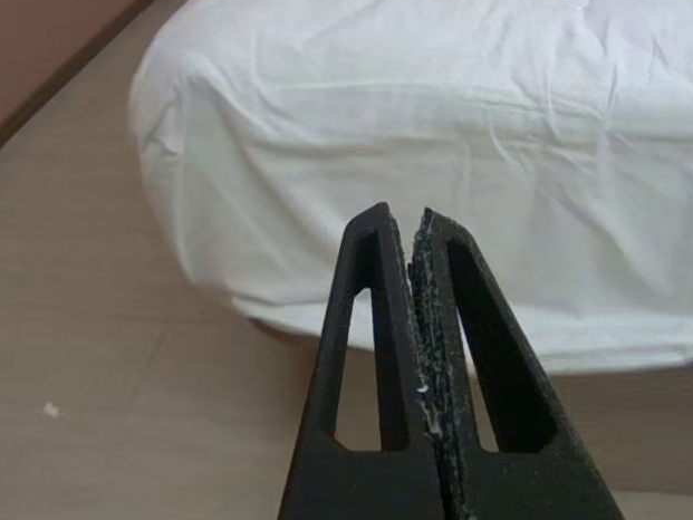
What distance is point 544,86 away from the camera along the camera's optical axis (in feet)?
1.830

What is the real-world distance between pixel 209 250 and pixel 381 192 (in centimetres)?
18.1

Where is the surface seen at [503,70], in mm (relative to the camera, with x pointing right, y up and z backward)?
(123, 148, -567)

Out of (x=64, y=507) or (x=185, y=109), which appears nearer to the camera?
(x=185, y=109)

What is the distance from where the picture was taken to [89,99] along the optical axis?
180.3 cm

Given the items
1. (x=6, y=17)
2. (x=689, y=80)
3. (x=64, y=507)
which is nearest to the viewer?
(x=689, y=80)

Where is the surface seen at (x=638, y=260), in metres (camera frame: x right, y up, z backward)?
(0.247, -0.001, -0.606)

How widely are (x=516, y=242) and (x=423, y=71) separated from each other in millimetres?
165

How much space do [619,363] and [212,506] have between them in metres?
0.515

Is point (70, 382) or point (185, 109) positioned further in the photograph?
point (70, 382)

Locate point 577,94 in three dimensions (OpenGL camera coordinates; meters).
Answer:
(0.177, 0.127, -0.553)

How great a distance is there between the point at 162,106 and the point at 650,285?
1.459 feet

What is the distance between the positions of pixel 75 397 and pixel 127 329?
14.4cm

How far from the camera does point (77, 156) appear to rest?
5.163ft

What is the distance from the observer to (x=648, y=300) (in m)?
0.626

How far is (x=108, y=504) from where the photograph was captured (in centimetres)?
88.5

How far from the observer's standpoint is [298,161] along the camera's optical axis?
60.5 centimetres

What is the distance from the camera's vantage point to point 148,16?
228.6 cm

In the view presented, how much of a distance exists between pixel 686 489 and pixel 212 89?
72.1 centimetres

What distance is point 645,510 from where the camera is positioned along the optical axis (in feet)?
2.802

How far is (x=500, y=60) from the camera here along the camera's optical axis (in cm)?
57.2

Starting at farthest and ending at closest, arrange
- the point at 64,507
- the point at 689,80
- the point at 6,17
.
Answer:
the point at 6,17
the point at 64,507
the point at 689,80

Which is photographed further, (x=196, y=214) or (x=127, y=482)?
(x=127, y=482)
